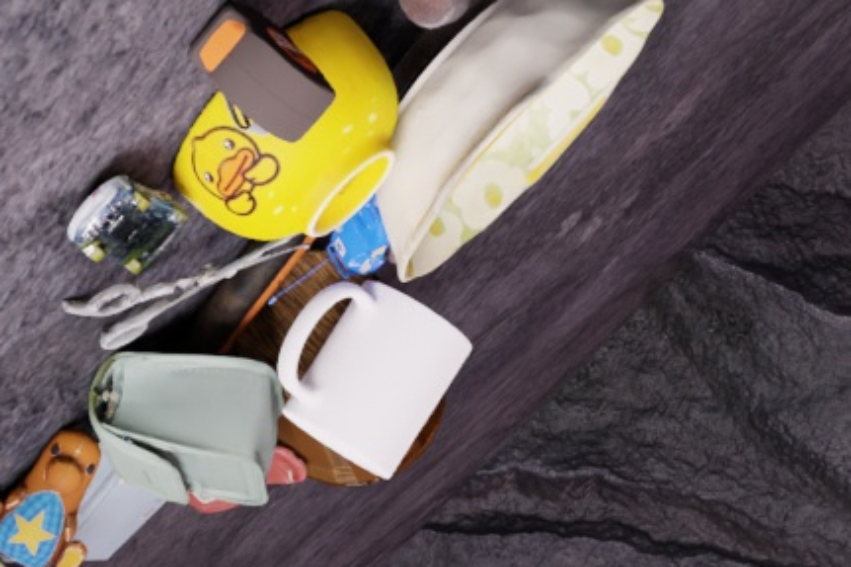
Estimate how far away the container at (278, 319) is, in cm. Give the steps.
Edge pixels: (263, 290), (410, 469)
True size parallel to the image plane ~ 15.2 cm
Size in pixels = sqrt((410 - 263)**2 + (469 - 290)**2) = 232 px
Focal length ~ 1810 px
Distance from the camera = focal length * true size / size in pixels = 1810 * 15.2 / 232 = 118.6 cm
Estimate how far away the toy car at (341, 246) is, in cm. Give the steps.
Edge pixels: (290, 268), (376, 203)
True size parallel to the image plane ~ 6.1 cm
Size in pixels = sqrt((376 - 290)**2 + (268 - 203)**2) = 108 px
Distance from the camera = focal length * true size / size in pixels = 1810 * 6.1 / 108 = 102.2 cm
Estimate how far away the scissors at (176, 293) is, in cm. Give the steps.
Edge pixels: (63, 312), (303, 237)
True size parallel to the image plane ~ 13.2 cm
Size in pixels = sqrt((303 - 63)**2 + (312 - 237)**2) = 251 px
Distance from the camera = focal length * true size / size in pixels = 1810 * 13.2 / 251 = 95.2 cm
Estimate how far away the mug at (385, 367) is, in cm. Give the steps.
Edge pixels: (411, 297), (320, 444)
True size parallel to the image plane ~ 10.0 cm
Size in pixels = sqrt((411 - 320)**2 + (444 - 297)**2) = 173 px
Distance from the camera = focal length * true size / size in pixels = 1810 * 10.0 / 173 = 104.6 cm
